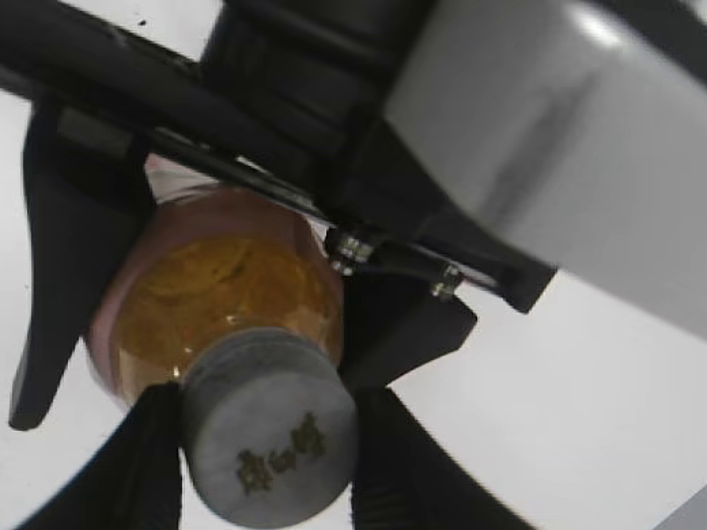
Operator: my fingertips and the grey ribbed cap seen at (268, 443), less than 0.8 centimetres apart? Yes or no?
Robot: No
